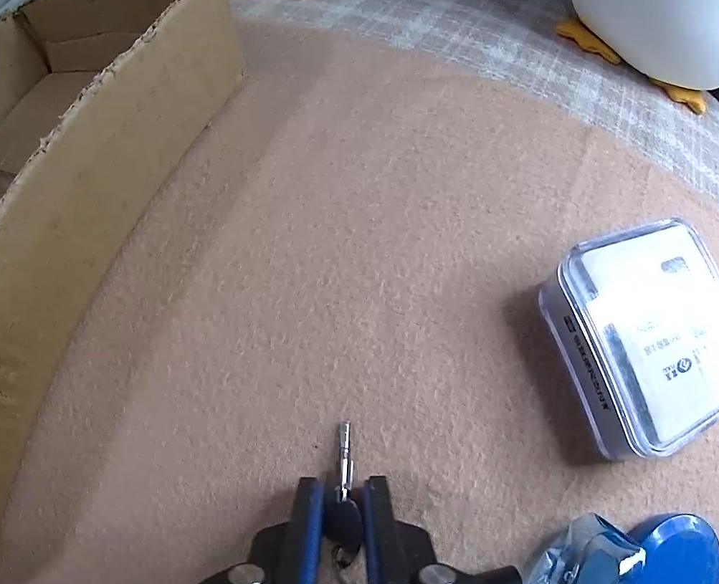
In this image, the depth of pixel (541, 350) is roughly 0.14 meters.
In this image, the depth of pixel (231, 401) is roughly 0.13 meters.
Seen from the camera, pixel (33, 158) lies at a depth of 0.09 meters.
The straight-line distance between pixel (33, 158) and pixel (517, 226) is 0.16 meters.
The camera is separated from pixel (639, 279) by 0.12 meters.
